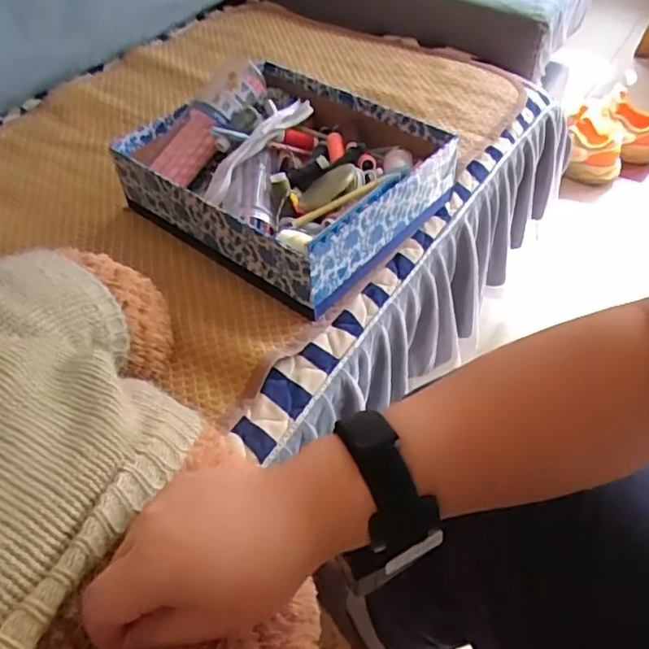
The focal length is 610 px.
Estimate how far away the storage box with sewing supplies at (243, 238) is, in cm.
66.4
